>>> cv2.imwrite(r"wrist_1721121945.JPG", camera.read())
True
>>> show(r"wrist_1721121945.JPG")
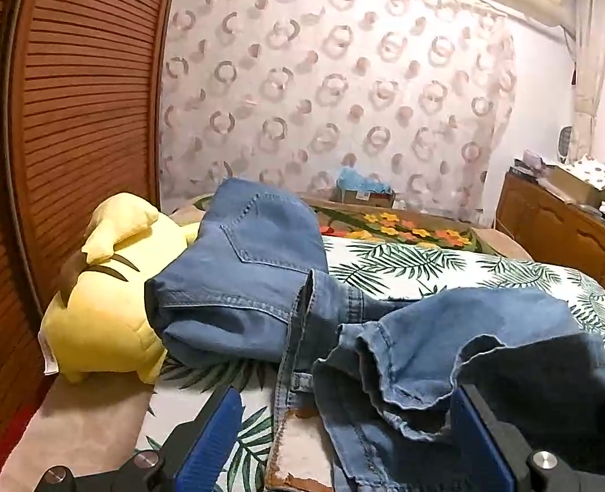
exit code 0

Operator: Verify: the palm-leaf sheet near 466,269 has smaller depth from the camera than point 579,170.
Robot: Yes
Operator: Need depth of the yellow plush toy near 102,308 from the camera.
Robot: 420 mm
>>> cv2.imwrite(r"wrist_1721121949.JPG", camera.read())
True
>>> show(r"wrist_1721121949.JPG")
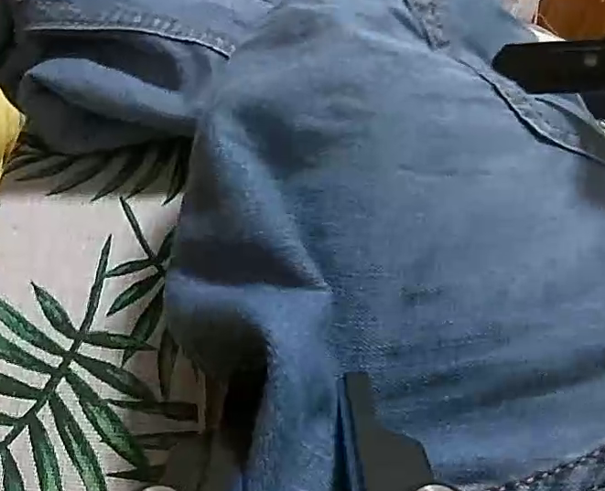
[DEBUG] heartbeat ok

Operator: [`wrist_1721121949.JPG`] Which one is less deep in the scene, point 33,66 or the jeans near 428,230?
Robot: The jeans near 428,230
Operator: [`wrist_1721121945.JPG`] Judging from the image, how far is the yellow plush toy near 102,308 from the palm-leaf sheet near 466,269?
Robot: 511 mm
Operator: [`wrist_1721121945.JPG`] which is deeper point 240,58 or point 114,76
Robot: Point 240,58
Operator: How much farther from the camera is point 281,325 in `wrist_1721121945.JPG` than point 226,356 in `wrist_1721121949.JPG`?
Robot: 144 mm
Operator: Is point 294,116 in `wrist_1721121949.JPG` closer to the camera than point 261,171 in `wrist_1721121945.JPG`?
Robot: Yes
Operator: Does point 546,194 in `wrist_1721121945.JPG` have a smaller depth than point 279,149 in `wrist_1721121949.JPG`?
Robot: No
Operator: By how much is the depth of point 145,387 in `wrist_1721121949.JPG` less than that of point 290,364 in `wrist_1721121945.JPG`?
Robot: 87 mm
